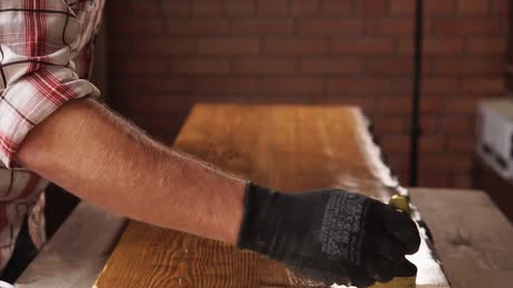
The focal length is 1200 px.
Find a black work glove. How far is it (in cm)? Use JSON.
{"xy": [329, 234], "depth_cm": 125.2}
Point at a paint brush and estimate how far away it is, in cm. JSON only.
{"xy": [406, 269], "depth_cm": 130.7}
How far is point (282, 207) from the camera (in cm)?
126.8
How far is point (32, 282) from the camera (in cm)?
161.6
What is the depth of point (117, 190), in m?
1.248
